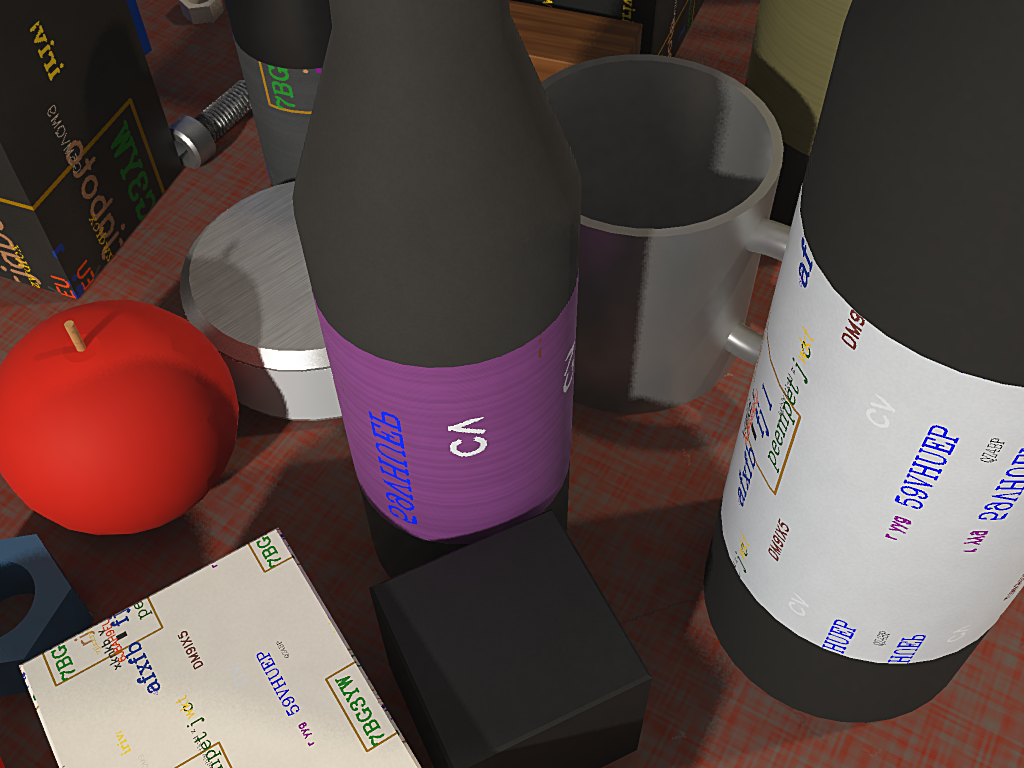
Q: Is the cube at pixel (513, 654) in excess of 60 cm from the lens? (yes/no)
A: no
Q: How much farther than the point at (126, 610) is the bolt at pixel (209, 126) from the camera? Roughly is fine.
A: roughly 18 cm
Q: need distance the mug at pixel (661, 176) to the cube at pixel (513, 654)
Roughly is fine.
A: roughly 19 cm
Q: Tell me the distance from the viewpoint to the mug at pixel (661, 176). Roughly is fine.
A: roughly 38 cm
Q: Give me the range from the camera to the point at (71, 375). Roughly is fine.
A: roughly 30 cm
Q: The point at (611, 736) is it farther from camera than the point at (855, 340)? (yes/no)
A: yes
Q: Looking at this photo, what's the depth of the point at (964, 469)? Roughly is fine.
A: roughly 20 cm
